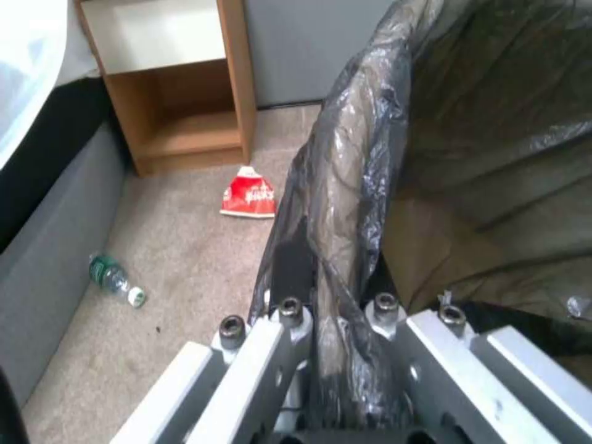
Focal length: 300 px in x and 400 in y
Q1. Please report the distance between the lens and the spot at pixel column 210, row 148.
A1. About 104.2 cm from the camera.

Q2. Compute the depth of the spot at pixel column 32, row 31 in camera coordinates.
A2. The spot at pixel column 32, row 31 sits about 58.3 cm away.

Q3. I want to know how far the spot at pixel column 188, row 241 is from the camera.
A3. About 85.8 cm from the camera.

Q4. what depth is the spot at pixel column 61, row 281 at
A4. Approximately 66.9 cm.

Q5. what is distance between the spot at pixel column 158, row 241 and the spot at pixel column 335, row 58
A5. Roughly 83.7 cm.

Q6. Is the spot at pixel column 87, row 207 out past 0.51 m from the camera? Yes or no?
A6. Yes.

